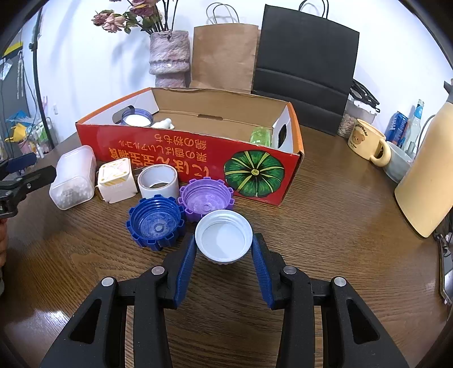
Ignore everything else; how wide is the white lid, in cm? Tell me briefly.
Best guess: 4.0 cm.
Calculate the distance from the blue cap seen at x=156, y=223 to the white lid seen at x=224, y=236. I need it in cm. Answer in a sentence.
I get 7.4 cm.
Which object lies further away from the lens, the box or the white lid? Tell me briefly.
The box, I'd say.
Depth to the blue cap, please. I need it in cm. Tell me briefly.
Roughly 15.4 cm.
